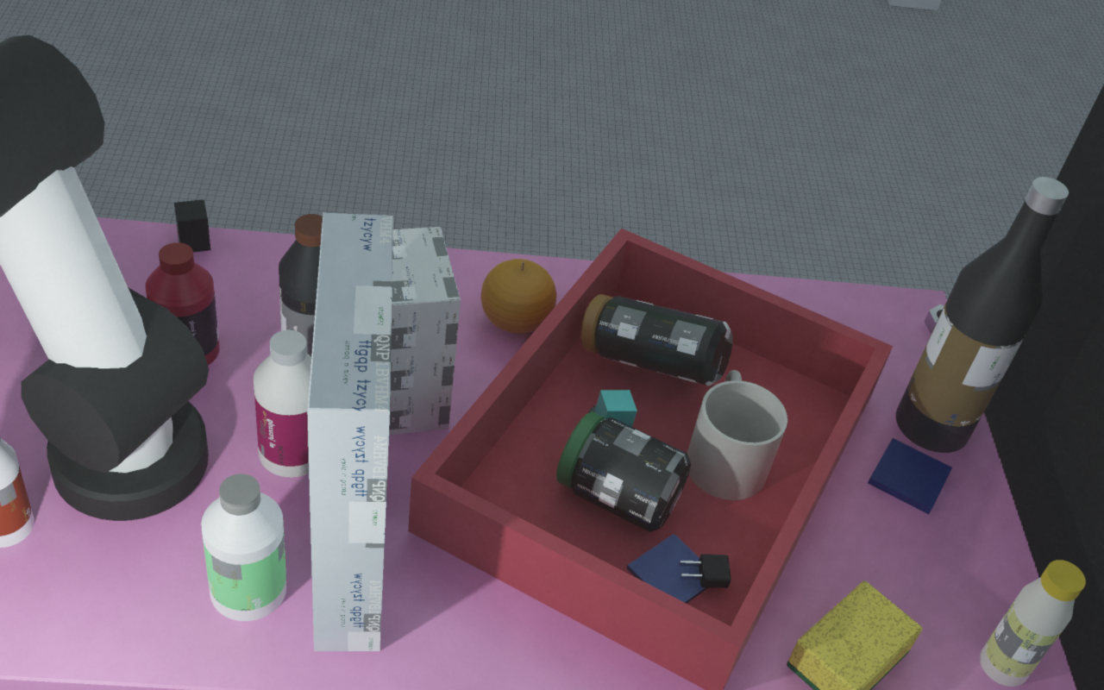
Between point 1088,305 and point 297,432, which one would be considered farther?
point 1088,305

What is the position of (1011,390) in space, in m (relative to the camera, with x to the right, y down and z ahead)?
(0.507, 0.050, 1.391)

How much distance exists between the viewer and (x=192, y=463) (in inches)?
42.73

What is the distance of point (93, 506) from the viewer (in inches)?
41.67

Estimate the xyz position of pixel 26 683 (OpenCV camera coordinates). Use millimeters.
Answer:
(-403, 260, 968)

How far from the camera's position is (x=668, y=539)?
3.672 ft

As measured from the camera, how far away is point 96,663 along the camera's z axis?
3.213 feet

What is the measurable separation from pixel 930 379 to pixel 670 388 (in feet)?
0.817

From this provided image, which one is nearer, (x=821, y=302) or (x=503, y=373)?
(x=503, y=373)

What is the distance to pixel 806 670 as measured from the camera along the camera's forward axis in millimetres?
1033

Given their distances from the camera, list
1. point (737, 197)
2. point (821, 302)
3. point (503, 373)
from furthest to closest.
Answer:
1. point (737, 197)
2. point (821, 302)
3. point (503, 373)

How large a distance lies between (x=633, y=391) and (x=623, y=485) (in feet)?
0.594

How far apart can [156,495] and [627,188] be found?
1612 millimetres

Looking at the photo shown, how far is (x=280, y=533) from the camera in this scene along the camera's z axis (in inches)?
38.52

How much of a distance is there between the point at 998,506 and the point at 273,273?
2.491 feet

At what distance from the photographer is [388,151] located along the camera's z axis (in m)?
2.528

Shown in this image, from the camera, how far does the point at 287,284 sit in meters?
1.139
